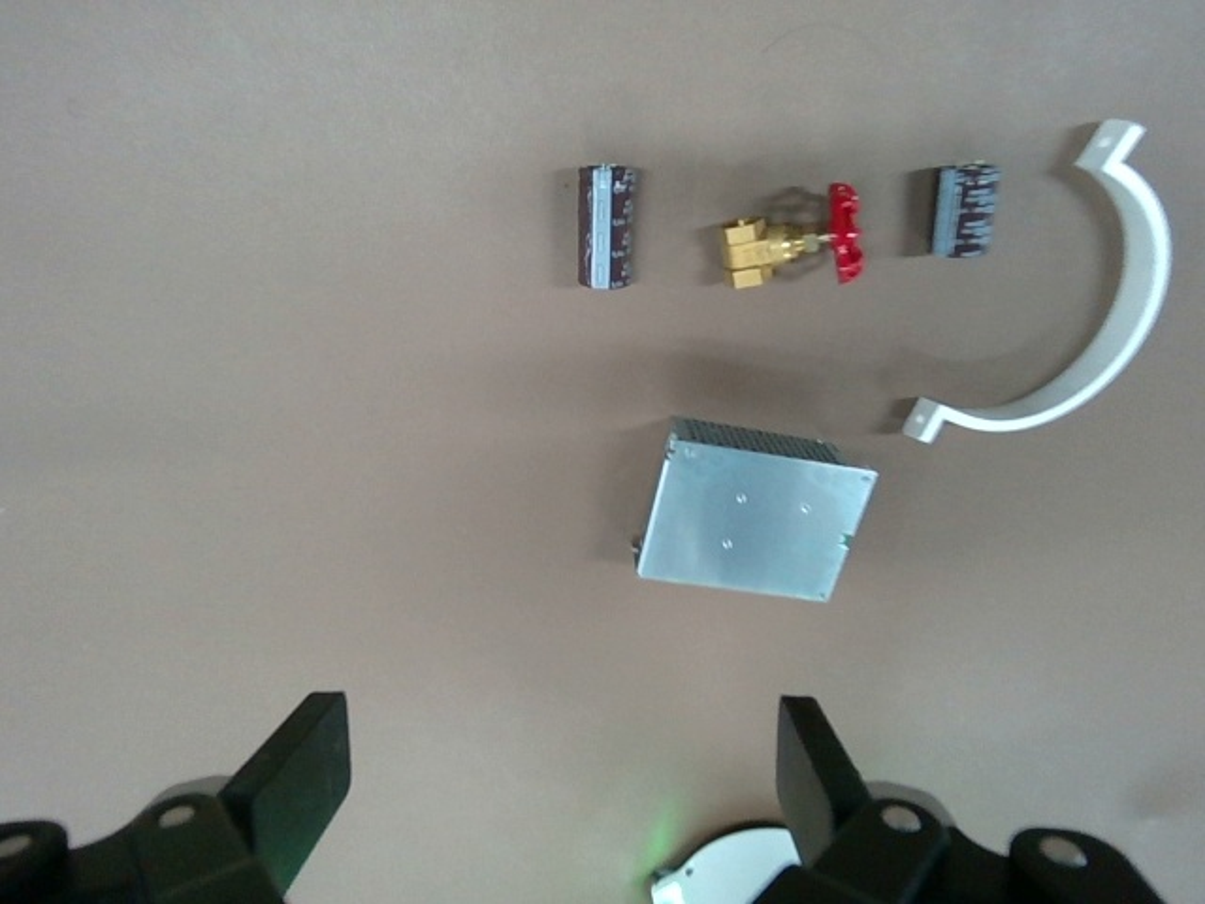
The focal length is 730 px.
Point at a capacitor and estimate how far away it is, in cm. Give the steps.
Pixel: (607, 226)
Edge pixels: (608, 164), (608, 289)
Apparent span = 289 - 164 = 125 px
True span: about 6.2 cm
Depth = focal length * true span / apparent span = 730 * 6.2 / 125 = 36.2 cm
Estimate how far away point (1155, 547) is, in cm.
52.4
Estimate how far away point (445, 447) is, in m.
0.459
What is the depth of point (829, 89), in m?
0.384
